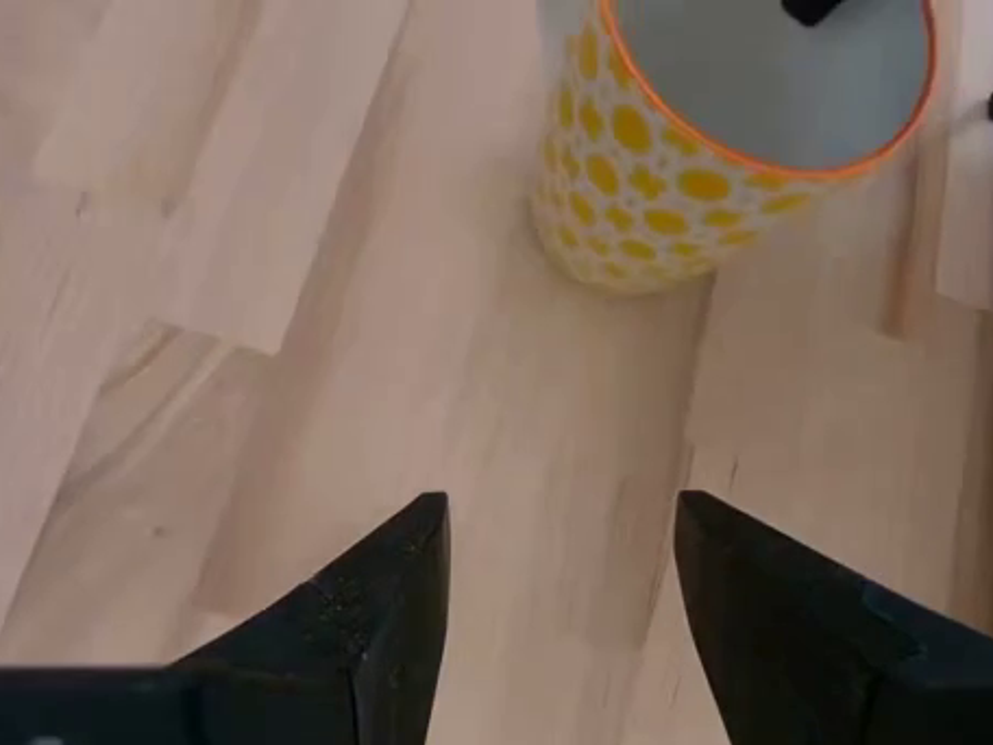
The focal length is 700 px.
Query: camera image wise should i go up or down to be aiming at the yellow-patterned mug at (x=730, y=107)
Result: Up.
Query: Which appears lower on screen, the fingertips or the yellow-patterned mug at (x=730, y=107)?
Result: The fingertips.
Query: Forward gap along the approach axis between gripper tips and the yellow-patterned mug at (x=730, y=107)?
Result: Around 12.2 centimeters.
